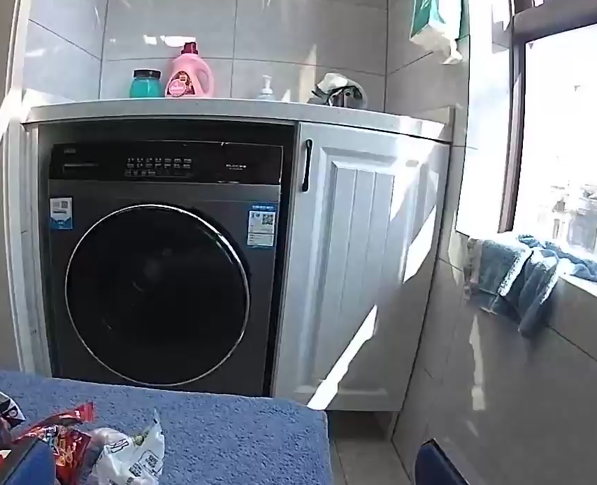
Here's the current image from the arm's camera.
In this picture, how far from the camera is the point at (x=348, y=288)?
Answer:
Looks like 1137 millimetres.
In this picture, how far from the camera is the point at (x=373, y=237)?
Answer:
Looks like 1118 millimetres.
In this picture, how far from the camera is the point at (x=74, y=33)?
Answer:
Looks like 1199 millimetres.
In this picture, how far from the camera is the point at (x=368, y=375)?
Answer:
Looks like 1198 millimetres.
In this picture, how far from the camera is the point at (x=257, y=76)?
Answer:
Looks like 1589 millimetres.
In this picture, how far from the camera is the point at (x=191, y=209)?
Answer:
Looks like 1003 millimetres.
